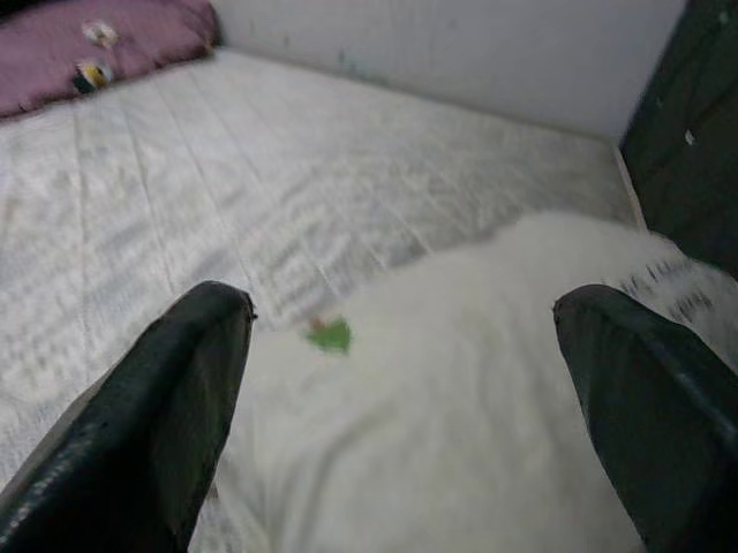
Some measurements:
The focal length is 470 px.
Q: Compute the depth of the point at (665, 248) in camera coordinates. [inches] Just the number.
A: 20.8
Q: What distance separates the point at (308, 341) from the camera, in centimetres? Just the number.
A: 38.6
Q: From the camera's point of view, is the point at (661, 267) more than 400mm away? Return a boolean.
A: True
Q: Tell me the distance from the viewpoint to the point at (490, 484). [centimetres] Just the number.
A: 28.7
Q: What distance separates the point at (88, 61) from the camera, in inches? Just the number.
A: 45.2
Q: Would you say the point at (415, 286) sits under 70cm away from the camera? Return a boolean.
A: True
